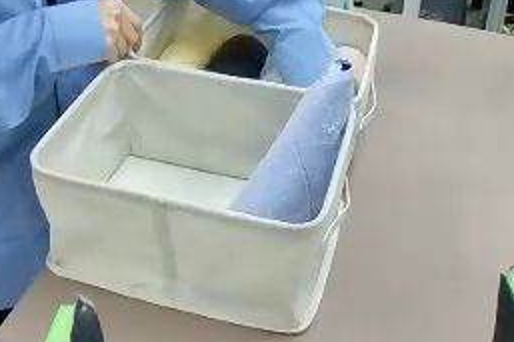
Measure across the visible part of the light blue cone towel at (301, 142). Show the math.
Physical size ≈ 6.1 cm
Endpoints: (283, 130), (334, 164)
Size in pixels = √((334 − 283)² + (164 − 130)²) = 61 px
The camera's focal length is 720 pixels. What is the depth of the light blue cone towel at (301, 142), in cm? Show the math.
Distance from the camera = focal length × physical size / size in pixels = 720 × 6.1 / 61 = 72.0 cm
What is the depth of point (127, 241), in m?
0.664
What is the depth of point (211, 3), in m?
0.939
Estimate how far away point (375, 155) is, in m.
0.911
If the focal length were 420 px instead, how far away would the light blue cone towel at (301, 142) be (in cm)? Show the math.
Distance from the camera = focal length × physical size / size in pixels = 420 × 6.1 / 61 = 42.0 cm
